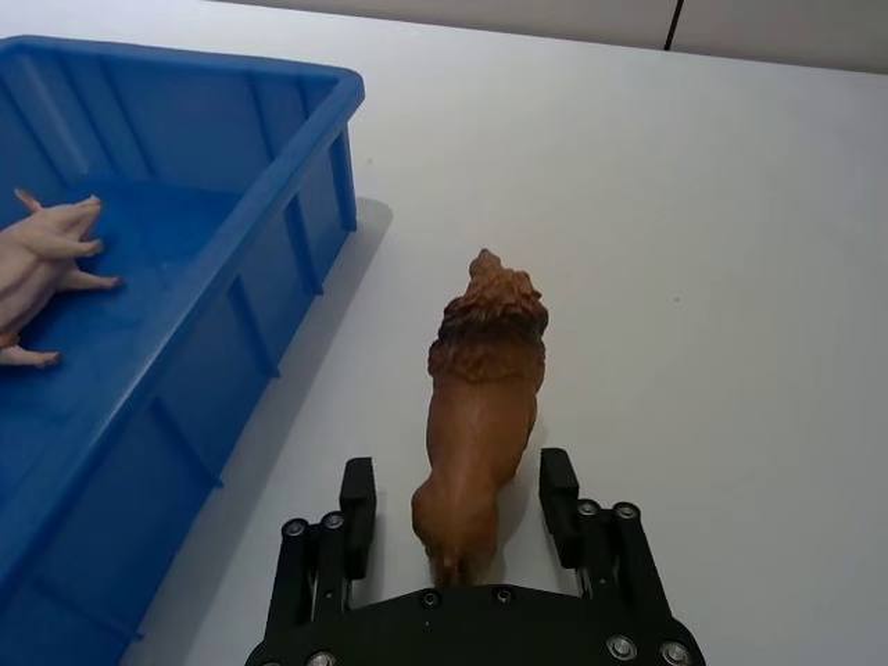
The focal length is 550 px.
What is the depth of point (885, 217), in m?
0.282
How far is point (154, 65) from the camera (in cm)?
24.5
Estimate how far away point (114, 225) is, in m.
0.272
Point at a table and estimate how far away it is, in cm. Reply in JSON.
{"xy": [722, 250], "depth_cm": 26.6}
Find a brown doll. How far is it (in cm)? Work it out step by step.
Location: (479, 403)
Edges: (428, 413), (534, 425)
Apparent span = √((534 − 428)² + (425 − 413)²) = 107 px
Physical span ≈ 3.0 cm
Depth = focal length × physical span ÷ apparent span = 550 × 3.0 ÷ 107 = 15.4 cm
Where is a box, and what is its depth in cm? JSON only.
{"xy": [299, 83], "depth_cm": 23.6}
